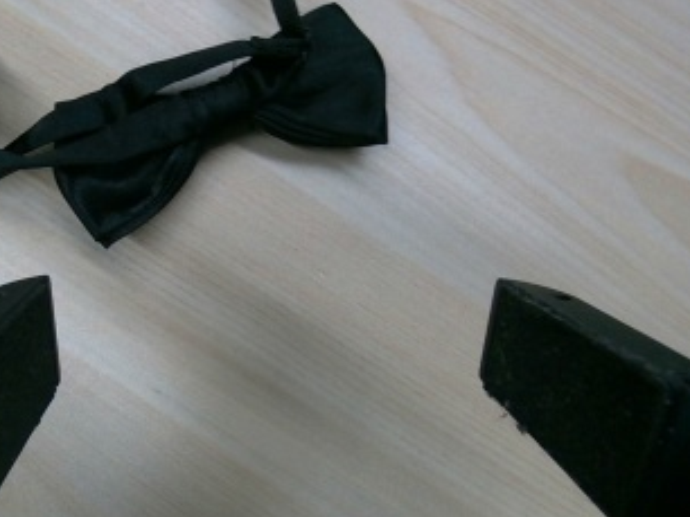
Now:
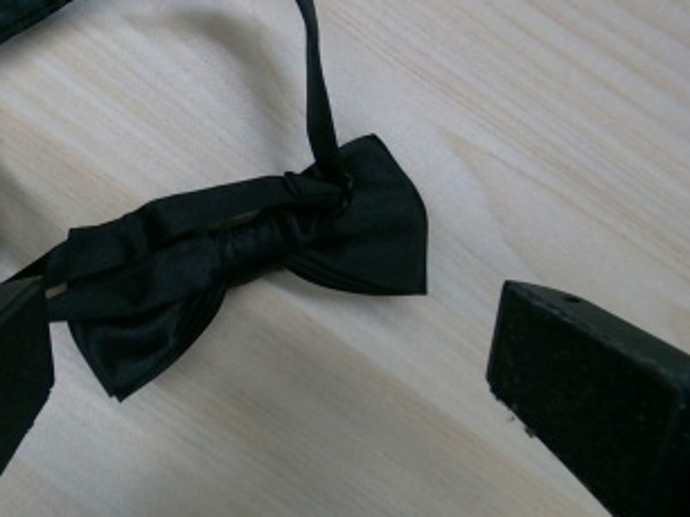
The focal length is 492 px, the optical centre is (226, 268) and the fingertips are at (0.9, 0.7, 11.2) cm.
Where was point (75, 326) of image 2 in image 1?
[60, 176]
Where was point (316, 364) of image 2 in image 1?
[289, 220]
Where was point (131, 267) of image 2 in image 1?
[111, 127]
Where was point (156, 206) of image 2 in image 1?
[132, 76]
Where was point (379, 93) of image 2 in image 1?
out of view
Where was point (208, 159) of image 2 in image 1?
[181, 36]
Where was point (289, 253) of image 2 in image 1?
[256, 109]
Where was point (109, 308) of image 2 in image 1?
[91, 158]
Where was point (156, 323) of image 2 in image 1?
[137, 176]
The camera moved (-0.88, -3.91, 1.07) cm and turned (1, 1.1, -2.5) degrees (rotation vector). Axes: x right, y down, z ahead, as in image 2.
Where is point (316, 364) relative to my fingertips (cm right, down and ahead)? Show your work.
Match in image 1: (289, 220)
Lens distortion: small
Corrected for the turn = (289, 220) rotated by (-1, -1.1, 2.5) degrees = (281, 231)
Parallax in y = 231 - 364 = -133 px
Pixels from centre = 231 - 268 = -37 px
Depth = (focal length · move down - pixels from centre · move ahead) / parallax = (492 · (-3.91) - (-37) · 1.07) / (-133) = (-1923.72 - (-39.59)) / (-133) = -1884.13 / (-133) = 14.2 cm
Right of the camera = (x - centre x) · depth / focal length = (316 - 226) · 14.2 / 492 = 2.6 cm
Down from the camera = (y - centre y) · depth / focal length = (364 - 268) · 14.2 / 492 = 2.8 cm
From the fingertips = (right, down, depth) - fingertips = (2.6, 2.8, 14.2) - (0.9, 0.7, 11.2) = (1.7, 2.1, 3.0) cm
Between the fingers? no
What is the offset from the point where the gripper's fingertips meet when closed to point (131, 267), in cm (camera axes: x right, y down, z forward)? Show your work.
Match in image 1: (111, 127)
Lens distortion: small
Corrected for the turn = (111, 127) rotated by (-1, -1.1, 2.5) degrees = (108, 131)
Parallax in y = 131 - 267 = -136 px
Pixels from centre = 131 - 268 = -137 px
Depth = (focal length · move down - pixels from centre · move ahead) / parallax = (492 · (-3.91) - (-137) · 1.07) / (-136) = (-1923.72 - (-146.59)) / (-136) = -1777.13 / (-136) = 13.1 cm
Right of the camera = (x - centre x) · depth / focal length = (131 - 226) · 13.1 / 492 = -2.5 cm
Down from the camera = (y - centre y) · depth / focal length = (267 - 268) · 13.1 / 492 = 0.0 cm
From the fingertips = (right, down, depth) - fingertips = (-2.5, 0.0, 13.1) - (0.9, 0.7, 11.2) = (-3.4, -0.7, 1.9) cm
Between the fingers? no
